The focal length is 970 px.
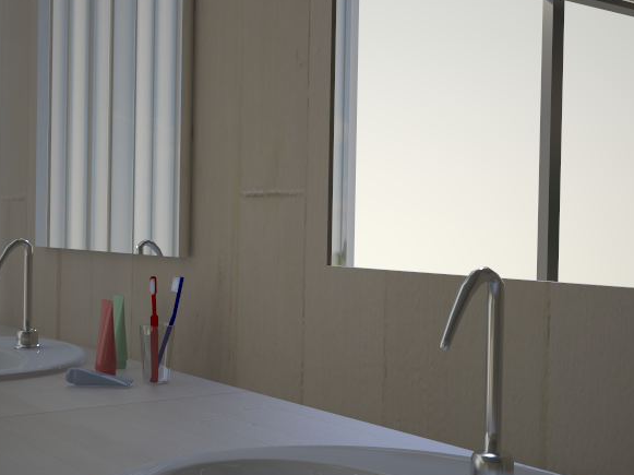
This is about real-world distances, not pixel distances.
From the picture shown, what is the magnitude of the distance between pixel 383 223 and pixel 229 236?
37cm

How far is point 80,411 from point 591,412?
698mm

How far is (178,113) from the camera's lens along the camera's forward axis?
65.6 inches

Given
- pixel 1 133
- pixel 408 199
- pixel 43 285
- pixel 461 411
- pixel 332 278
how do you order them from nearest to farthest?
1. pixel 461 411
2. pixel 408 199
3. pixel 332 278
4. pixel 43 285
5. pixel 1 133

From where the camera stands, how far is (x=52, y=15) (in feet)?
6.91

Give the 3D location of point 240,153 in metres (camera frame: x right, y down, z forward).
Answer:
(-0.12, -0.14, 1.55)

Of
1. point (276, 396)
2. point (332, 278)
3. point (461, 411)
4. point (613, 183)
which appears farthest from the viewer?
point (276, 396)

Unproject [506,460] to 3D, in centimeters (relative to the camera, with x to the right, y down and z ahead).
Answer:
(18, 21, 92)

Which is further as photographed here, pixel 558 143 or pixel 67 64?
pixel 67 64

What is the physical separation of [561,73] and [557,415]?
1.22 ft

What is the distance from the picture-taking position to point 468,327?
116cm

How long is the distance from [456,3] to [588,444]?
0.54 metres

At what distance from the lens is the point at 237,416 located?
1.32m

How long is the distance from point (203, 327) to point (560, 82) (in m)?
0.81

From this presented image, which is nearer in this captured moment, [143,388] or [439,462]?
[439,462]

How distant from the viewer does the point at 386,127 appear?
4.21 ft

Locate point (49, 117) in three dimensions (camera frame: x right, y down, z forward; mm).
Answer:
(-590, -265, 2119)

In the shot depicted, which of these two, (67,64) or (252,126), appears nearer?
(252,126)

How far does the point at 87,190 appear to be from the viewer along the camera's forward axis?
6.43 ft

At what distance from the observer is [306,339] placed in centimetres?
141

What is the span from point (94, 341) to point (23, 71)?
0.73 m

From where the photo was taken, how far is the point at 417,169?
1236 millimetres

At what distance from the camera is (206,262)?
5.36 ft
